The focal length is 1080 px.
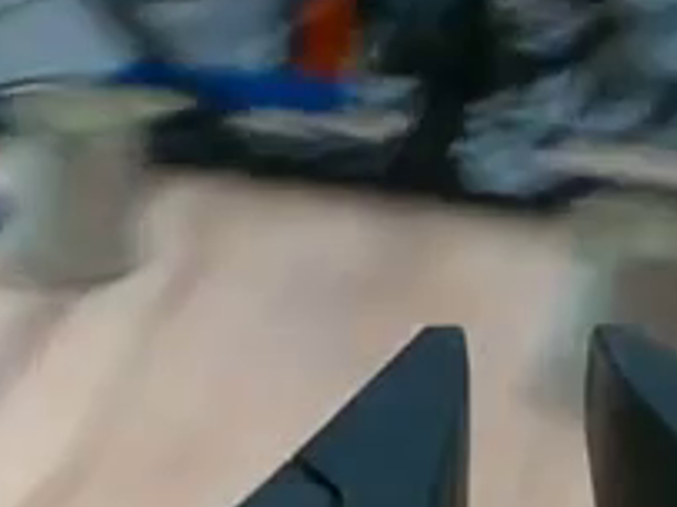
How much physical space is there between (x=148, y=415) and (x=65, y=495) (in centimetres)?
6.4

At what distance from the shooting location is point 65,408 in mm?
484

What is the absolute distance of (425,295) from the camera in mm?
622

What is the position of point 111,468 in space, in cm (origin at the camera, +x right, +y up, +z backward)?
(-8.9, -8.5, -44.6)

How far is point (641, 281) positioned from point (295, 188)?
1.092ft

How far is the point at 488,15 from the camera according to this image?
22.36 inches

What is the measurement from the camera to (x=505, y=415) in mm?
509

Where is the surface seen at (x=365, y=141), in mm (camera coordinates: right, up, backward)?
(21, 82, -788)

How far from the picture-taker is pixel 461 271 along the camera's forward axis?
0.656 m

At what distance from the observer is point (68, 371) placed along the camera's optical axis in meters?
0.511

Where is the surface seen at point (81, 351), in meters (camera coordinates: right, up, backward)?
(-0.120, -0.046, -0.528)

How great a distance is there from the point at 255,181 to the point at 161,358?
10.12 inches

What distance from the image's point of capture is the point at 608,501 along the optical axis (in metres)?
0.096

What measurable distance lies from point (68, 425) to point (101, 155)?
0.509 feet

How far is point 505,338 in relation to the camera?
581 millimetres

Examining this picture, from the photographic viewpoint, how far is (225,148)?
764 millimetres
